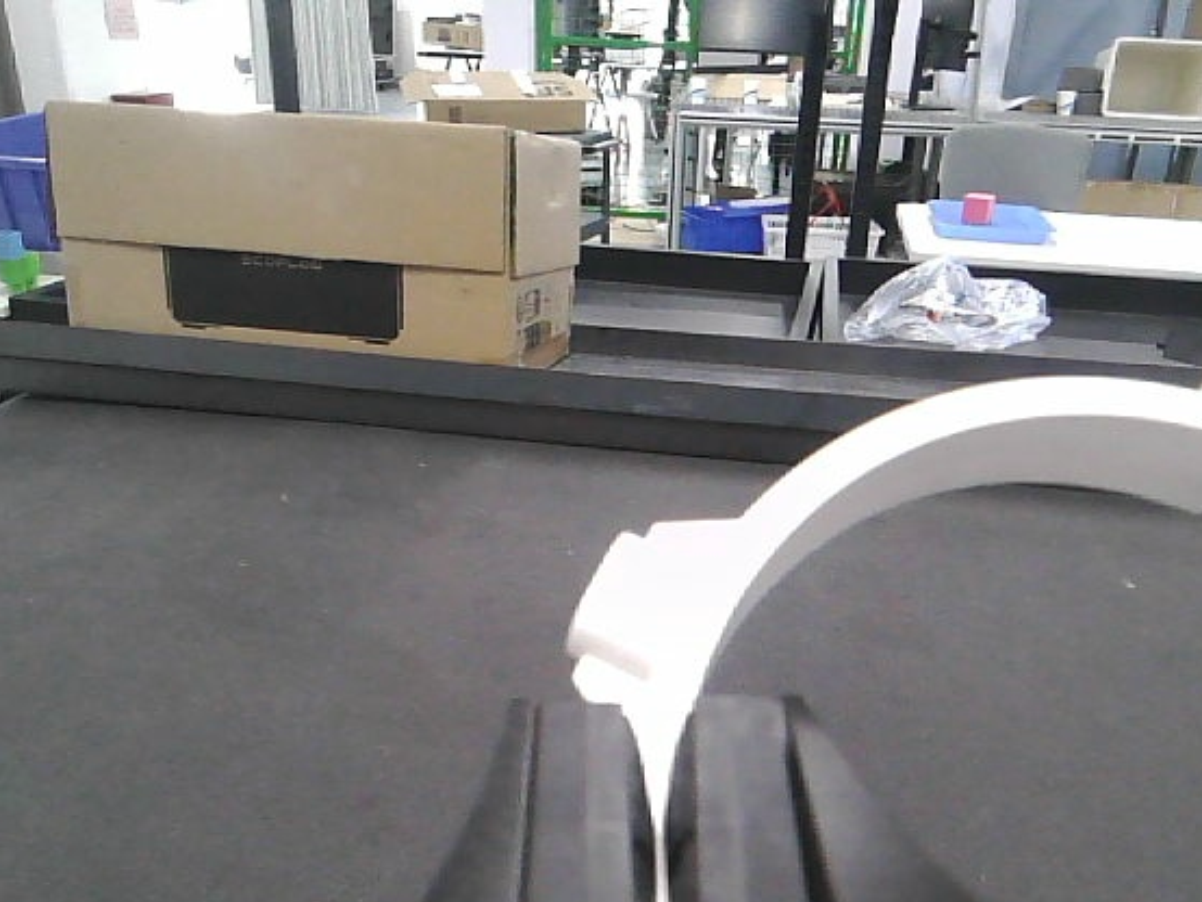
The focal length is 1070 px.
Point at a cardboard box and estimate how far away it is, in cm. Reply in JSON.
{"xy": [337, 233], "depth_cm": 102.8}
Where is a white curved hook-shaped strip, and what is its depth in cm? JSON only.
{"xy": [669, 595], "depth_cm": 15.8}
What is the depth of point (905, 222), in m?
2.324
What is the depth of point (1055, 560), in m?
0.859
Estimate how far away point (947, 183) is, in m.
3.110
